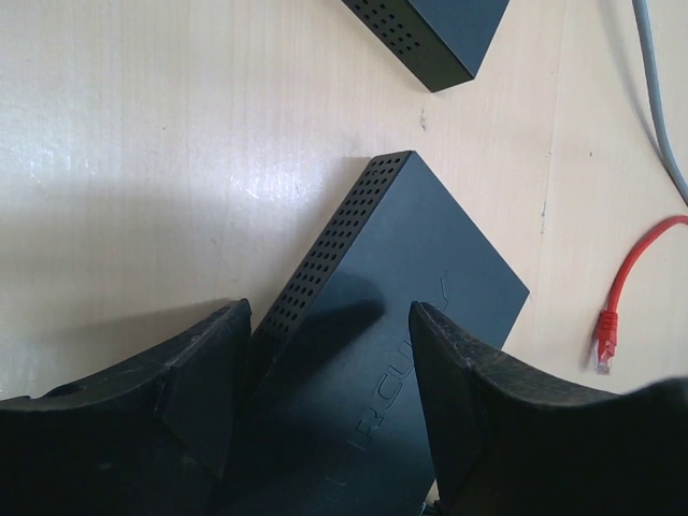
Need the camera-distance difference: point (x=237, y=246) minus point (x=24, y=218). I need it in metres. Reply in plain English.
Point (x=237, y=246) sits deeper in the scene than point (x=24, y=218), by 0.033 m.
From the camera, how far is point (x=143, y=33) (metres)? Reply in plain English.
From where the picture was taken, point (x=143, y=33) is about 0.125 m away.
Quick one: depth of point (x=160, y=374) (metres)? Reply in plain English.
Point (x=160, y=374) appears at a camera distance of 0.084 m.
I want the depth gap: how far behind point (x=302, y=442) is point (x=418, y=455) (metres)? Reply in plain English.
Point (x=418, y=455) is farther from the camera than point (x=302, y=442) by 0.027 m.
